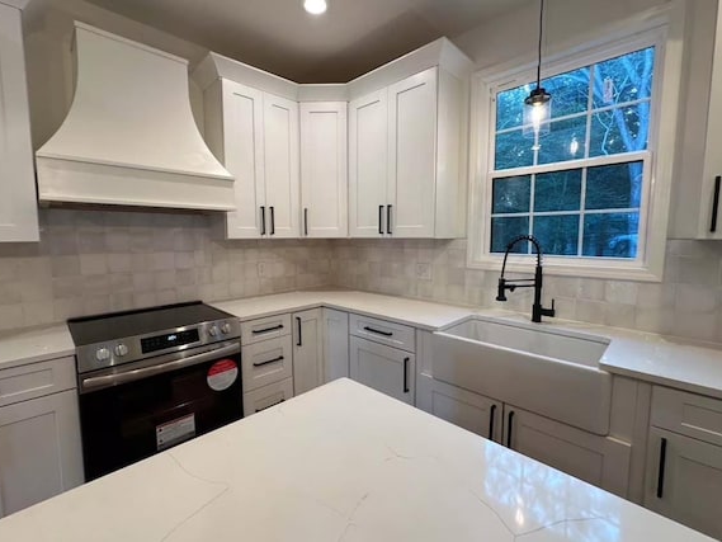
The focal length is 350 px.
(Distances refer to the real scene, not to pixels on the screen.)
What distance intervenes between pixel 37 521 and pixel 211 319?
152cm

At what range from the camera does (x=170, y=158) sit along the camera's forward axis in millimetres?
1944

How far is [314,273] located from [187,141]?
1579 millimetres

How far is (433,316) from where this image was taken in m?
2.17

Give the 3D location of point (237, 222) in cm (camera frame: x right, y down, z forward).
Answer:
(-84, -33, 238)

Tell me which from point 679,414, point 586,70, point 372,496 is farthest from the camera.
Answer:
point 586,70

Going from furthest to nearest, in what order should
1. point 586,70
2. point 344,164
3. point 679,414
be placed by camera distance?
point 344,164 > point 586,70 > point 679,414

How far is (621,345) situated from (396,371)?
1.12m

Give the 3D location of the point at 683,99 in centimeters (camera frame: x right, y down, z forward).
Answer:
(147, -79, 169)

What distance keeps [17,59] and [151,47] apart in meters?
0.69

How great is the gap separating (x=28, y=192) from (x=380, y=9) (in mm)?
2094

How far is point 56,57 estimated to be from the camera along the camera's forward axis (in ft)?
6.18

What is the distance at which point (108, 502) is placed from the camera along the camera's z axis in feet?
2.06

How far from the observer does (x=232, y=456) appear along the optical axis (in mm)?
768

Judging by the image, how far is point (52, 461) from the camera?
4.92 ft

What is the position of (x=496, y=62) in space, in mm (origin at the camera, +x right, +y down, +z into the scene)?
(840, -1295, 2237)

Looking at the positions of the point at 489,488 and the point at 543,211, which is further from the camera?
the point at 543,211

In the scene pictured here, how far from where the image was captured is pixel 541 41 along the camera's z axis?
2051mm

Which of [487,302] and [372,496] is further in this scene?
[487,302]

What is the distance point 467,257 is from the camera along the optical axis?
2.46 metres

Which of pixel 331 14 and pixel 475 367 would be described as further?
pixel 331 14

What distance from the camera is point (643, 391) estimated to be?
53.1 inches

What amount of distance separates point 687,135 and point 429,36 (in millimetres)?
1581
